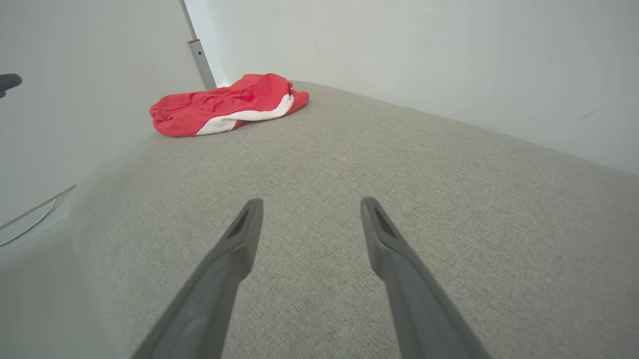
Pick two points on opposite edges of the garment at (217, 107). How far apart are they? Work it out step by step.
Real span ~ 25.7 cm
Edges: (153, 125), (291, 88)
Span in the image = sqrt((291 - 153)**2 + (125 - 88)**2) = 143 px
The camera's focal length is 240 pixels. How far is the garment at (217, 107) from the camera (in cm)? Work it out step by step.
Depth = focal length * real span / span in the image = 240 * 25.7 / 143 = 43.1 cm
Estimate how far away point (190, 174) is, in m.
0.321
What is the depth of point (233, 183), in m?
0.291
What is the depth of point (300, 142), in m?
0.332
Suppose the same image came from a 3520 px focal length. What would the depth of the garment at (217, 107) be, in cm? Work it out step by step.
Depth = focal length * real span / span in the image = 3520 * 25.7 / 143 = 632.6 cm
